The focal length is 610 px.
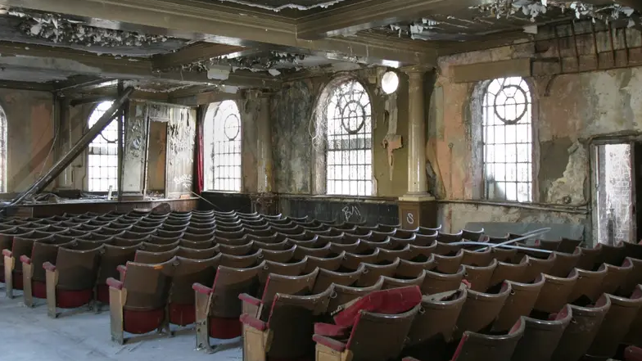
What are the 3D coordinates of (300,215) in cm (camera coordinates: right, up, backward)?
(-47, -77, -1344)

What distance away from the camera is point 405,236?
24.7ft

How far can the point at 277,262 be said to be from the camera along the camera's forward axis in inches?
214

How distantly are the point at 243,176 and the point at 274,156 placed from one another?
117 cm

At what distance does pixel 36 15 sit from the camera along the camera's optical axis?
6.41 m

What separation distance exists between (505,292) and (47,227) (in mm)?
6565

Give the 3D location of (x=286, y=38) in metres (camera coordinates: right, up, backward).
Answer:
(-0.48, 1.95, -8.26)

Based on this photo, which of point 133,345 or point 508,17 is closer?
point 133,345

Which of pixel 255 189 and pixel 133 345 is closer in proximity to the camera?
pixel 133 345

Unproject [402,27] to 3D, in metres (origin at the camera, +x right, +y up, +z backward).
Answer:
(1.21, 2.27, -9.00)

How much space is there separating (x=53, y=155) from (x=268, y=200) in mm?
5680

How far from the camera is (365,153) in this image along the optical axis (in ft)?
40.2

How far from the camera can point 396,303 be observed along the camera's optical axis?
3.55 metres

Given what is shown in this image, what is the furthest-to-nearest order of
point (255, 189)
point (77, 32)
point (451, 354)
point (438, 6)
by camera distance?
point (255, 189)
point (77, 32)
point (438, 6)
point (451, 354)

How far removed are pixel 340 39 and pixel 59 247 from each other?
16.0 feet

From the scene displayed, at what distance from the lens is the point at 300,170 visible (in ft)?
44.0

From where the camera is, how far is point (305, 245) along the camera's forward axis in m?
6.55

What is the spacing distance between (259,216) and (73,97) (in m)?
7.49

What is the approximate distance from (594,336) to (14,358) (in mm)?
4344

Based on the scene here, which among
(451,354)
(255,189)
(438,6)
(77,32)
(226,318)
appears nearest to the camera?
(451,354)

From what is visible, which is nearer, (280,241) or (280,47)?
(280,241)

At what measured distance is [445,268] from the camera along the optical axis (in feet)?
17.7

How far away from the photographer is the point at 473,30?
9.16 m
